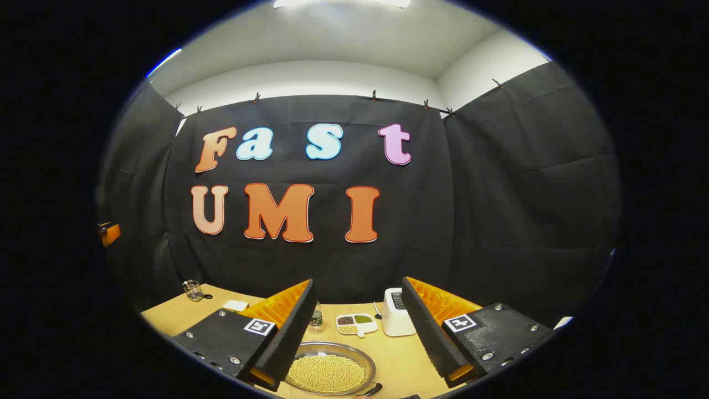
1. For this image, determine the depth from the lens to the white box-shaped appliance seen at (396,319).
around 16.9 inches
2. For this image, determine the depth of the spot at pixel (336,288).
around 31.9 inches
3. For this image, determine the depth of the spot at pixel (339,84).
around 50.5 inches
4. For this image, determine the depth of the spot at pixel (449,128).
around 37.8 inches
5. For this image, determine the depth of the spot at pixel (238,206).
around 30.2 inches
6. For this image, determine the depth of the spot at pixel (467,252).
around 29.6 inches
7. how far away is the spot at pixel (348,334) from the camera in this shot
around 18.3 inches
